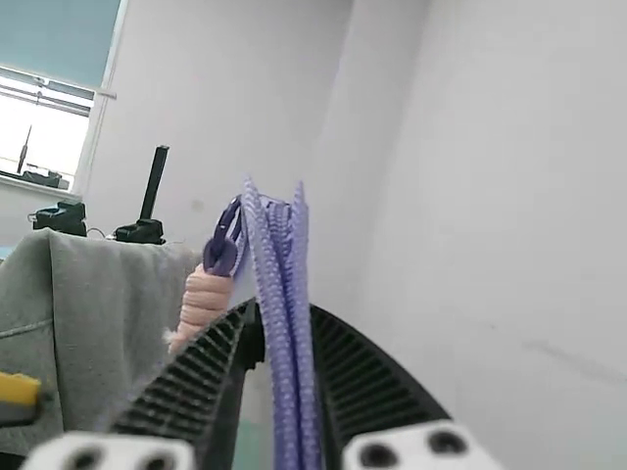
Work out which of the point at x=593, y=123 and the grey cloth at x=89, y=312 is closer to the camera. The grey cloth at x=89, y=312 is the nearer one.
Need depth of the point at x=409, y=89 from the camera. I'd say 142.6 centimetres.
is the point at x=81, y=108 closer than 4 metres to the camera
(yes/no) yes
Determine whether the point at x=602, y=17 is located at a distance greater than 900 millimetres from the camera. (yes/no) no
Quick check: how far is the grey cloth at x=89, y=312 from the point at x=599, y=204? About 67.4 centimetres, straight-line.
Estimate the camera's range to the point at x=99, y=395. Roughly 53.6 centimetres.
